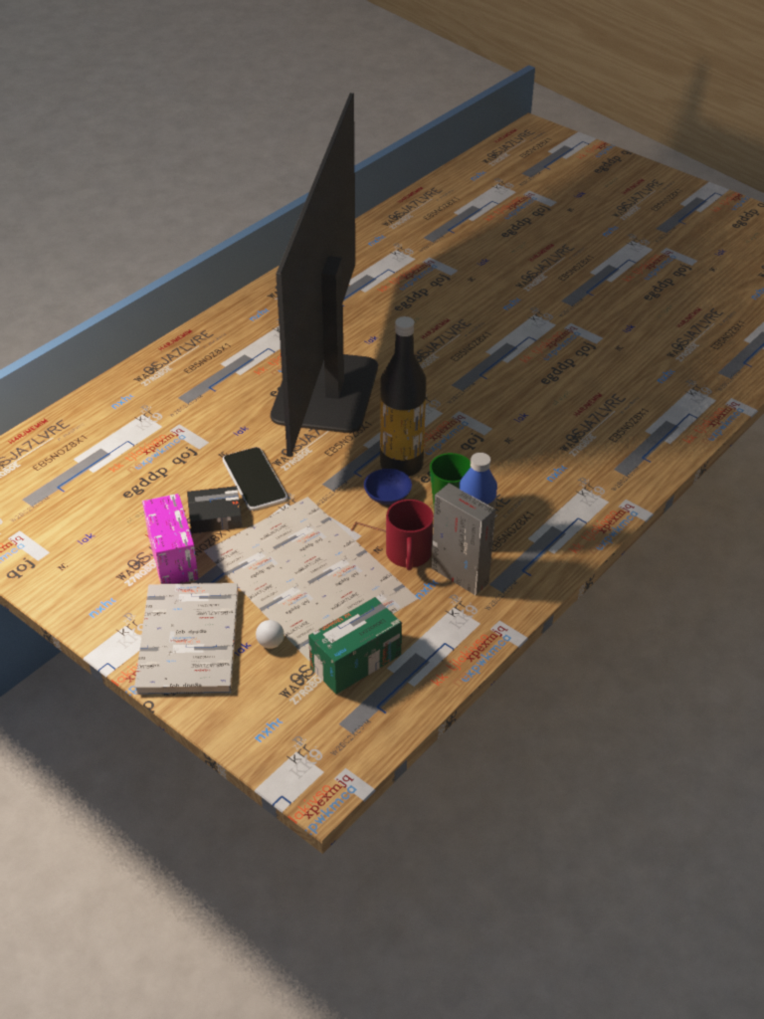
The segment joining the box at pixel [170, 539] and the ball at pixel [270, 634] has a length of 23 cm.
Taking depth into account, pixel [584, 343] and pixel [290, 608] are 88 cm apart.
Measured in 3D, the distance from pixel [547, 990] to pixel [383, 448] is 97 cm.
